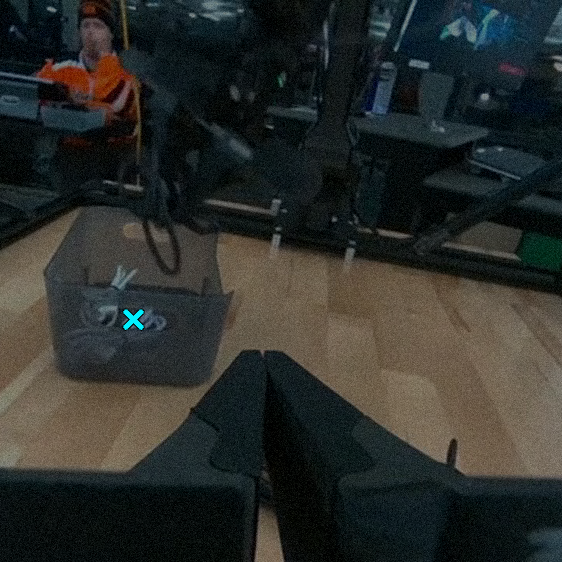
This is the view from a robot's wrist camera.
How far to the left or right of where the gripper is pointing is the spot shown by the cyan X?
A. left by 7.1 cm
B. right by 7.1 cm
A. left by 7.1 cm
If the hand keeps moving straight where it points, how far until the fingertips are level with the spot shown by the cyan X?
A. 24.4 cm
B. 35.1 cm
A. 24.4 cm
